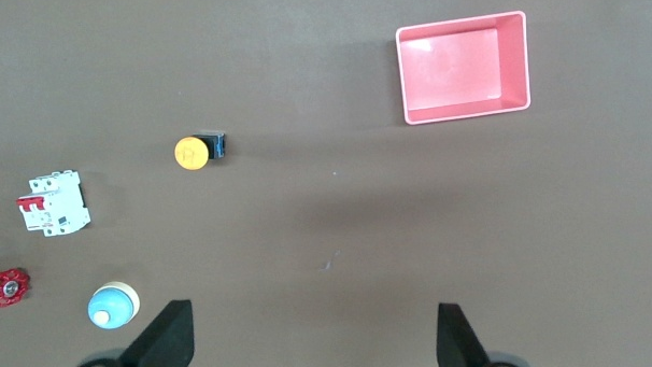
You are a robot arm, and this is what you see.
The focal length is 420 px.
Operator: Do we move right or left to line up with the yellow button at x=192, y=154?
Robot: left
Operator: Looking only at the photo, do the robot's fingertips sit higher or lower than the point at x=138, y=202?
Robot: Lower
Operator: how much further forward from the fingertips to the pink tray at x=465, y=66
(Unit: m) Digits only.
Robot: 0.388
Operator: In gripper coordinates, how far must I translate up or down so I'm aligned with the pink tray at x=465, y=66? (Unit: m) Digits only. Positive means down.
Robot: -0.139
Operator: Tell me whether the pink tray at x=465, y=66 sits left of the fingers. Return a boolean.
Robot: False
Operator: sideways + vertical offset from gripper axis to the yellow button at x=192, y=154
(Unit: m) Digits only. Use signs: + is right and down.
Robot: (-0.165, -0.032)
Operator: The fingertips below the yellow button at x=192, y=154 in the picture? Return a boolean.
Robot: True
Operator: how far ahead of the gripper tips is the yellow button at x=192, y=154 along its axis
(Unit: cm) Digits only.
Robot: 32.3
